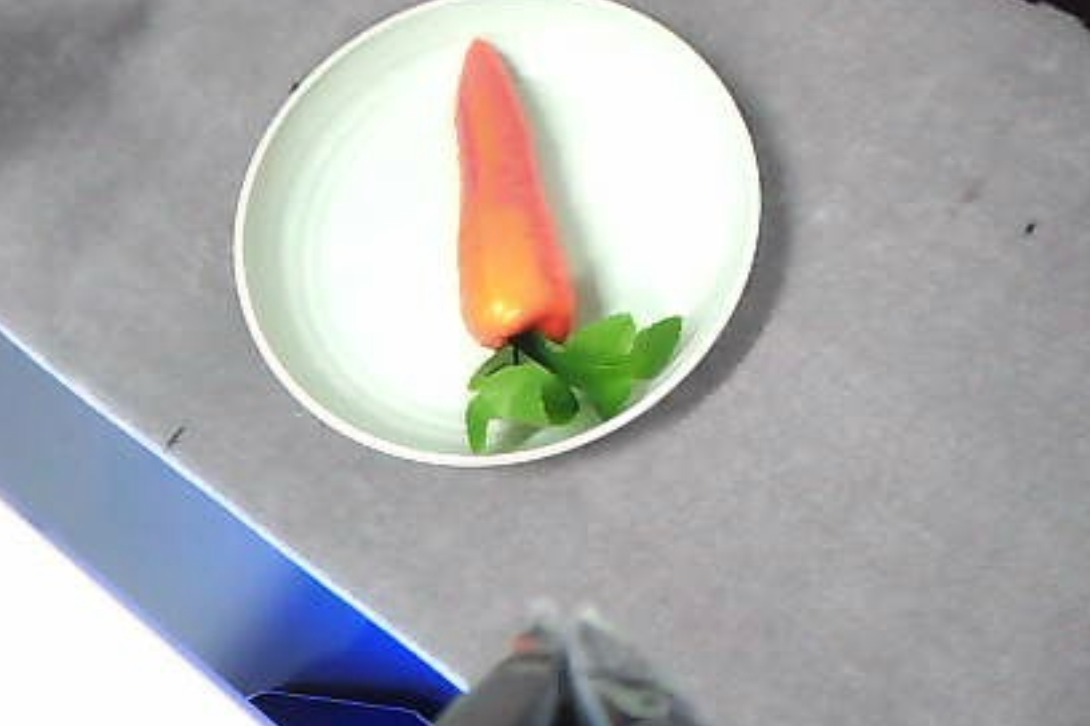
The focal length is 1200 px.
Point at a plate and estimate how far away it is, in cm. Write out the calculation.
Pixel: (351, 190)
Endpoints: (238, 291), (754, 162)
Apparent size = sqrt((754 - 238)^2 + (291 - 162)^2) = 532 px
Actual size: about 19.9 cm
Distance = focal length * actual size / apparent size = 1200 * 19.9 / 532 = 44.9 cm
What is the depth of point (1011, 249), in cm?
44.1
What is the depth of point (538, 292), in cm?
41.8
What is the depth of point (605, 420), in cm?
42.3
